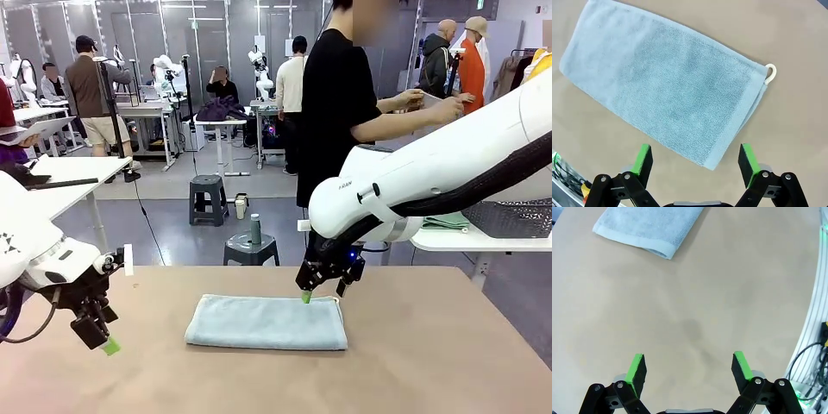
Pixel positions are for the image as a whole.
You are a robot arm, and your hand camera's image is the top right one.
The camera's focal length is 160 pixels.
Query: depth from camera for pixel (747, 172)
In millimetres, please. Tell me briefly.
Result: Looking through the camera, pixel (747, 172) is about 112 millimetres away.
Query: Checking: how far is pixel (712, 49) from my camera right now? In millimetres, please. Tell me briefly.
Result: The range from the camera to pixel (712, 49) is 204 millimetres.
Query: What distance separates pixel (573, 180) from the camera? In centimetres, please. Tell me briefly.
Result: The z-distance from the camera to pixel (573, 180) is 54 centimetres.
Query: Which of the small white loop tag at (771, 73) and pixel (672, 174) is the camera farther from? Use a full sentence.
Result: Of the small white loop tag at (771, 73) and pixel (672, 174), the more remote from the camera is pixel (672, 174).
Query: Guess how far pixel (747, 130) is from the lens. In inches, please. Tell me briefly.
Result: The distance from the camera to pixel (747, 130) is 9 inches.
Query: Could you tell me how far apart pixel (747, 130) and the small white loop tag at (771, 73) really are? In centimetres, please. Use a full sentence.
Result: In the real scene, pixel (747, 130) and the small white loop tag at (771, 73) are separated by 9 centimetres, point to point.
